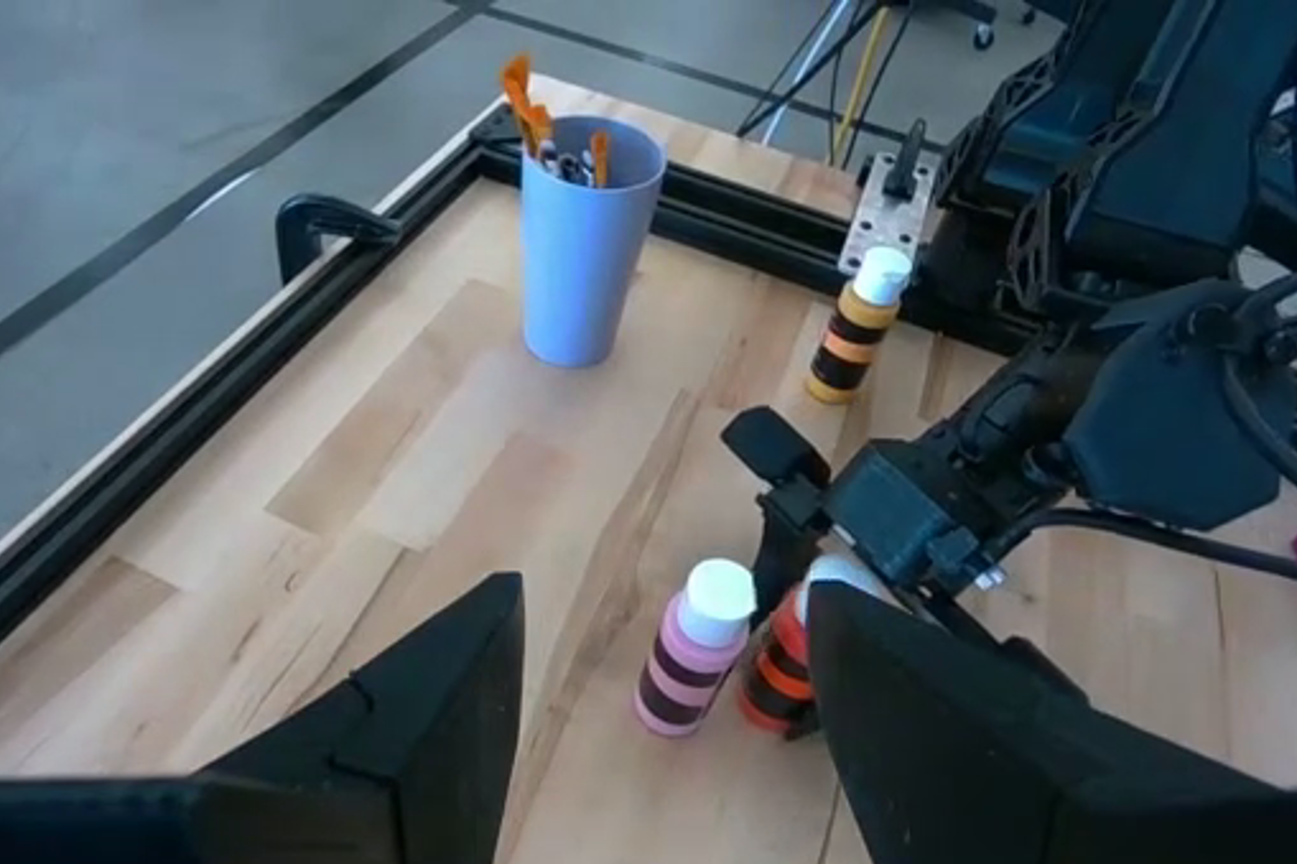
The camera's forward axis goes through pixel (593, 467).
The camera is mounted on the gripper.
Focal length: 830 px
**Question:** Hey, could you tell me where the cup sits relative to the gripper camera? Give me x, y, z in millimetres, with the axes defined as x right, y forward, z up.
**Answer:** (-6, 429, 121)

